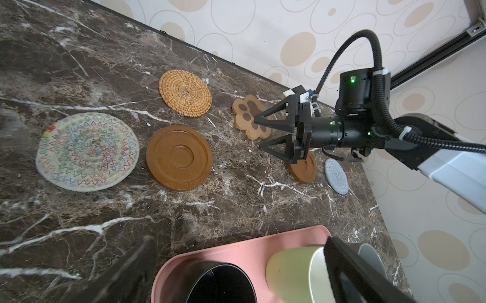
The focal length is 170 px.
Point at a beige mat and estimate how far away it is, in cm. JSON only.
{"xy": [87, 152], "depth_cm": 22.7}
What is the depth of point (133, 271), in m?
0.07
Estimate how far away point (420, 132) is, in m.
0.23
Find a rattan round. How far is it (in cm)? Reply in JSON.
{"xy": [185, 93], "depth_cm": 34.5}
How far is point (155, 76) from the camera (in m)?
0.33
